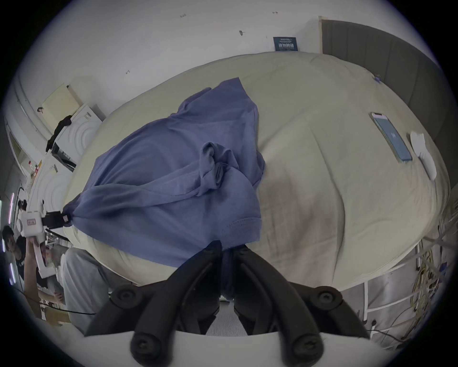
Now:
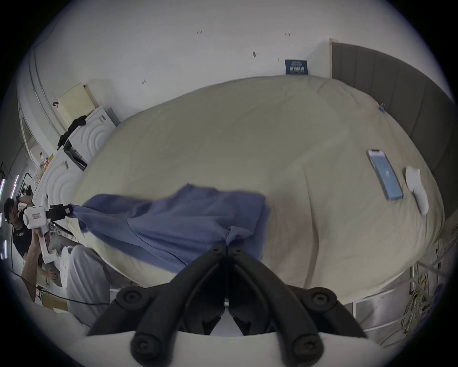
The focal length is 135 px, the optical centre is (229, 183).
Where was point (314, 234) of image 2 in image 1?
[336, 195]
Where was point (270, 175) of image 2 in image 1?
[273, 134]
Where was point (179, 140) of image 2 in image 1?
[165, 116]
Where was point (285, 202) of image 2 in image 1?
[296, 161]
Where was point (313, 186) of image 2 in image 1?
[324, 143]
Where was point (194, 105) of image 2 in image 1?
[180, 84]
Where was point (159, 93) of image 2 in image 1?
[144, 81]
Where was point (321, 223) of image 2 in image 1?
[341, 183]
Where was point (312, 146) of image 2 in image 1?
[314, 106]
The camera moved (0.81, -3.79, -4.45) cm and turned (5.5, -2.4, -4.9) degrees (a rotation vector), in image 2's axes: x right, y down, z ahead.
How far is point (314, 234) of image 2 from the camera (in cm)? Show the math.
Same point in image 1: (336, 195)
Lens distortion: too large to triangulate
Depth ≈ 17.3 cm
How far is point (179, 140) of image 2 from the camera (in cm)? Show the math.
Same point in image 1: (165, 116)
Lens distortion: too large to triangulate
Depth ≈ 41.1 cm
